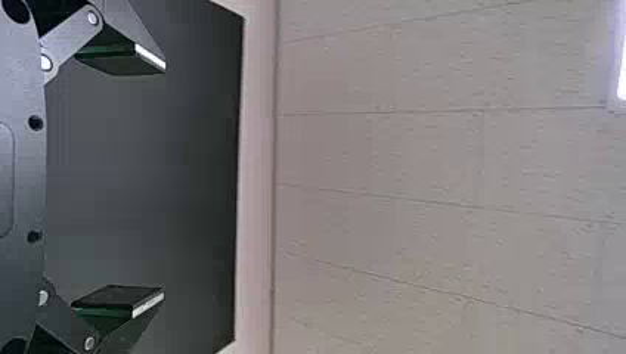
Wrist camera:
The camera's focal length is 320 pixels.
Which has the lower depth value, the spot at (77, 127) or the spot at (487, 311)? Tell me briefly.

The spot at (77, 127) is nearer the lens.

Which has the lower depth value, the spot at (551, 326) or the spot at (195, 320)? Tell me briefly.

The spot at (551, 326) is nearer the lens.

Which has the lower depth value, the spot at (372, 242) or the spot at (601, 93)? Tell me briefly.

The spot at (601, 93) is nearer the lens.

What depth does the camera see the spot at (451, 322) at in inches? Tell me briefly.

About 41.0 inches.

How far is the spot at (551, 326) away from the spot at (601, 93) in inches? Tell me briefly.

Roughly 25.5 inches in a straight line.

